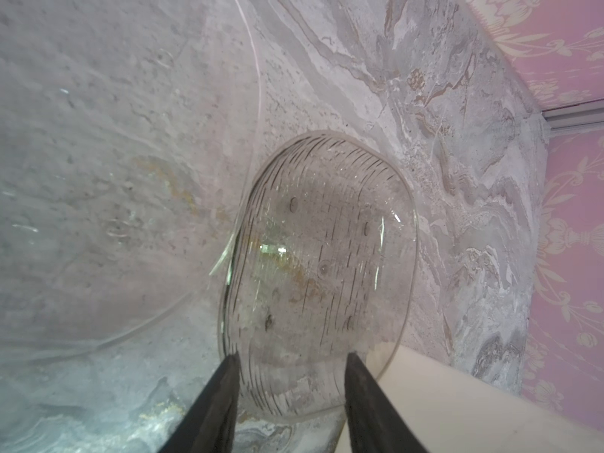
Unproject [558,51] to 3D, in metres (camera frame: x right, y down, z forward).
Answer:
(0.337, -0.215, 0.344)

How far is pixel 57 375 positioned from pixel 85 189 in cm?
6.4

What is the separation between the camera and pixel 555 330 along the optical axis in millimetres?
493

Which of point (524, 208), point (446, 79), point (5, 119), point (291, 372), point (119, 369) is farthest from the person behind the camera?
point (524, 208)

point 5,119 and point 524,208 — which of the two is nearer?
point 5,119

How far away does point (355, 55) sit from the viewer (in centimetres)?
16.7

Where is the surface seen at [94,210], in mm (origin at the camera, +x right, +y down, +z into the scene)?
(-78, -6, 92)

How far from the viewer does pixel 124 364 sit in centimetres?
10.1

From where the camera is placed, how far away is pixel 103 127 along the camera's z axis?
9.1 centimetres

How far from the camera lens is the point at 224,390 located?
0.076m

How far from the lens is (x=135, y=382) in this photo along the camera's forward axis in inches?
4.11

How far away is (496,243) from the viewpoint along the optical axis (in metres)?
0.349

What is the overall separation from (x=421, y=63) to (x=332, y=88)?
0.357 ft

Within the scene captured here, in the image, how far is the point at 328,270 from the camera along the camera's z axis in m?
0.166

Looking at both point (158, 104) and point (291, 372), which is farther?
point (291, 372)

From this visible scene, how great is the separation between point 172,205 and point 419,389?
6.77 inches

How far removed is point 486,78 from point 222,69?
31.4 centimetres

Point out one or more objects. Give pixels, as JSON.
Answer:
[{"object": "small ribbed glass plate", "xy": [321, 266]}, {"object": "larger clear plate", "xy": [70, 196]}]
